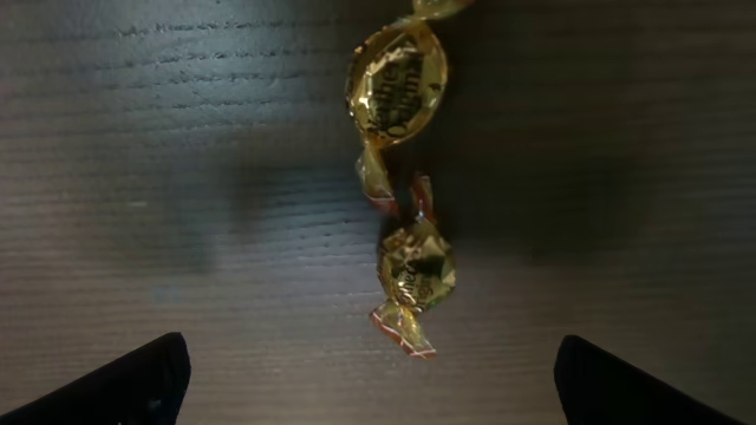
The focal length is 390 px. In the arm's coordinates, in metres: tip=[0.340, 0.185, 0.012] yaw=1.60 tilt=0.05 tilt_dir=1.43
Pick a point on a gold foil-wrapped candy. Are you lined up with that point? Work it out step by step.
Gold foil-wrapped candy: at (416, 263)
Spot straight below the gripper: (373, 272)
Error right in the image ~ 0.010 m
Error up in the image ~ 0.014 m
Image right, in the arm's axes = (cos(yaw), sin(yaw)) = (cos(1.60), sin(1.60)) = (-0.029, 1.000)
Image up, in the arm's axes = (-sin(yaw), cos(yaw)) = (-1.000, -0.029)
Move = error right * image right + error up * image up = 0.010 * (-0.029, 1.000) + 0.014 * (-1.000, -0.029) = (-0.014, 0.010) m
Goal = tip + move = (0.340, 0.185) + (-0.014, 0.010) = (0.326, 0.195) m
Length of the move = sqrt((-0.014)**2 + 0.010**2) = 0.017 m
Lined up (within 0.02 m)? 0.017 < 0.02, so yes
